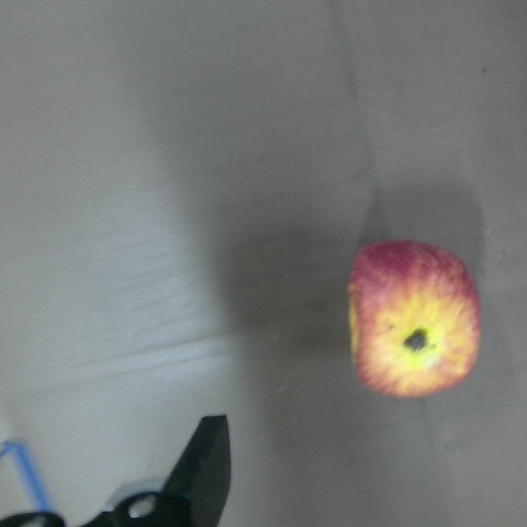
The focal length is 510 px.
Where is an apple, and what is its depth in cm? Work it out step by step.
Pixel: (413, 295)
Opposite edges: (414, 242), (414, 396)
Apparent size = 396 − 242 = 154 px
Physical size ≈ 6.5 cm
Distance = focal length × physical size / apparent size = 510 × 6.5 / 154 = 21.5 cm
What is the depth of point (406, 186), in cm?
25.1
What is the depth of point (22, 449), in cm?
29.0
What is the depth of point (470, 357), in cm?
21.0
